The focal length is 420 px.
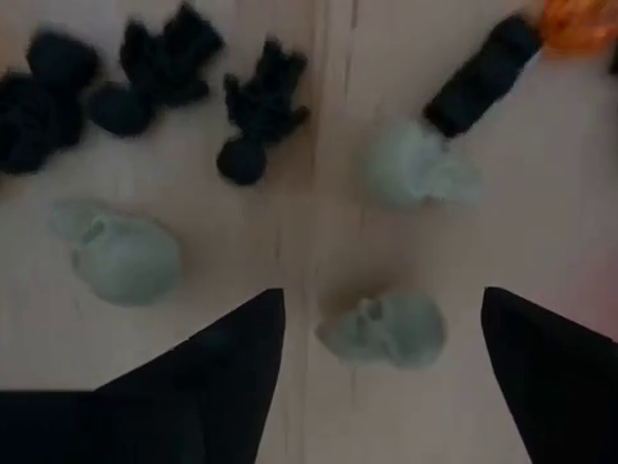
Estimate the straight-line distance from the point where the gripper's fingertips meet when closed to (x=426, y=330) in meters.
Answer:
0.019

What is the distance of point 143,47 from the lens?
0.100 metres

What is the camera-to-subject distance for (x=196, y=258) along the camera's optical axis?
4.66 inches

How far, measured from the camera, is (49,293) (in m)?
0.119

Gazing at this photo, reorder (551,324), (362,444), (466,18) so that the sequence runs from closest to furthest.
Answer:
(551,324) → (466,18) → (362,444)

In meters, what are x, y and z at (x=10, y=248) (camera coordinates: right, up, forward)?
(-0.079, -0.004, 0.116)

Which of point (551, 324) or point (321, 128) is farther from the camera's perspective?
point (321, 128)

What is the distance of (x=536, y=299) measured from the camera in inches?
4.89

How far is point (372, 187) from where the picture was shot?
108 millimetres

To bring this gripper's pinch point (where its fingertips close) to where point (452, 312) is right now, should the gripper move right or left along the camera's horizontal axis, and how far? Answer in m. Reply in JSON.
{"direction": "right", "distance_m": 0.025}

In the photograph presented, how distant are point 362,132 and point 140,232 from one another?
6.3 cm

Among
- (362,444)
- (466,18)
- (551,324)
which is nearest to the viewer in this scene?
(551,324)

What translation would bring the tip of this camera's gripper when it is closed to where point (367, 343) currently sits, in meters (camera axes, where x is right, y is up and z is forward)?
(-0.003, -0.012, 0.009)

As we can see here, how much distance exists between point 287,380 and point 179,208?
60 millimetres

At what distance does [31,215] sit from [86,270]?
0.026 m

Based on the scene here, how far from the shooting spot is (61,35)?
0.333ft

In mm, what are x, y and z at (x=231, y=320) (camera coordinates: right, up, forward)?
(-15, -18, 85)

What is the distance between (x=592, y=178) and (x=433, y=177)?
0.053m

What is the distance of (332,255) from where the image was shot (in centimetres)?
11.9

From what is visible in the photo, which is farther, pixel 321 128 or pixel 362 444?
pixel 362 444

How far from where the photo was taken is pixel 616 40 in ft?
0.342

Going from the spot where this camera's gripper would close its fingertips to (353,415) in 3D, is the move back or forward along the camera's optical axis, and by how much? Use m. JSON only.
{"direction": "forward", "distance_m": 0.024}

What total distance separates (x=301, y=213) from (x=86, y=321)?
0.222 ft

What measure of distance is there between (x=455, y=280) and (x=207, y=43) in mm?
92

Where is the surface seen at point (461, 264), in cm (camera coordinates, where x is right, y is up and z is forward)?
(4.5, -1.0, 12.1)

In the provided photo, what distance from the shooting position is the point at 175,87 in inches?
4.04
